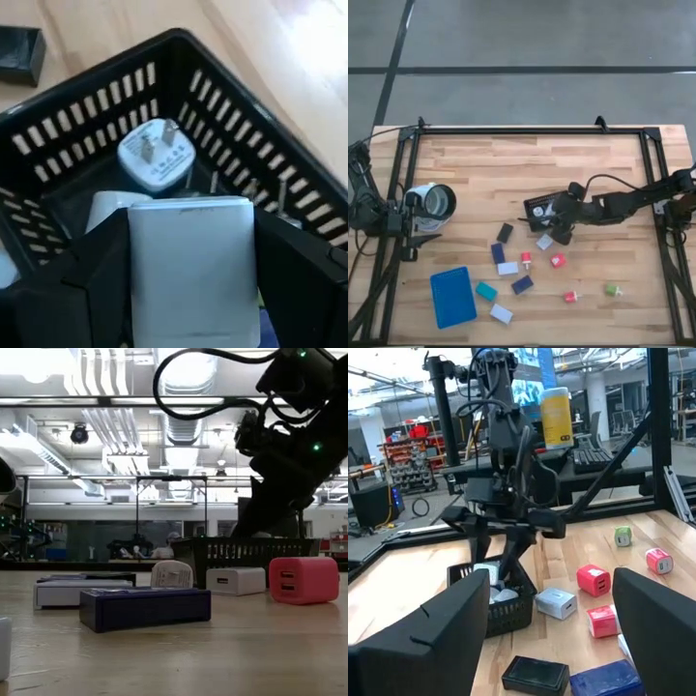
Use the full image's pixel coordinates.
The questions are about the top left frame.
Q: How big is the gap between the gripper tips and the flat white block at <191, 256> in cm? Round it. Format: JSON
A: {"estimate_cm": 2}
